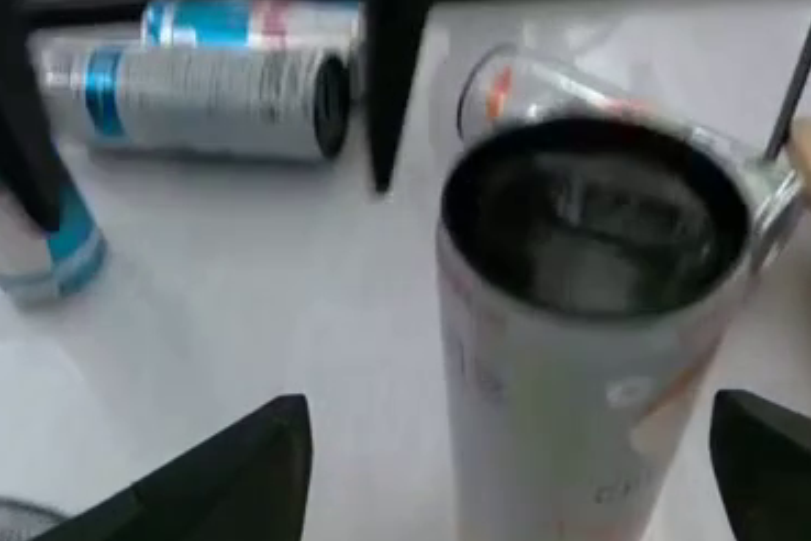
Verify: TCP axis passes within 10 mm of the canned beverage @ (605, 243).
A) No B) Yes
A)

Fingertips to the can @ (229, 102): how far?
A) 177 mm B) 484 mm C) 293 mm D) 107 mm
C)

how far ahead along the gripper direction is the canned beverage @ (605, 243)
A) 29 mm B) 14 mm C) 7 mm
A)

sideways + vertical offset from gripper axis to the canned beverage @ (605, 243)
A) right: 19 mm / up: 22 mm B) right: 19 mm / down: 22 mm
A)

